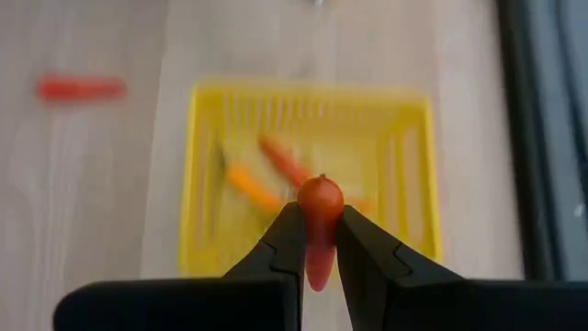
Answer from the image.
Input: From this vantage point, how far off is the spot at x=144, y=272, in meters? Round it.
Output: Approximately 0.20 meters.
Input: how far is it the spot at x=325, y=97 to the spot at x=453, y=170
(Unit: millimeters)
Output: The distance is about 135 millimeters.
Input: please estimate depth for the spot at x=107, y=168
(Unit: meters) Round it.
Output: Somewhere near 0.21 meters.
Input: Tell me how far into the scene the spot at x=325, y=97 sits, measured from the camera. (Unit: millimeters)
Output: Around 188 millimeters.
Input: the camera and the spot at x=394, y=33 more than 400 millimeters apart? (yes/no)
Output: no
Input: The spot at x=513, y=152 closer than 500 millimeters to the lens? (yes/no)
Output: yes
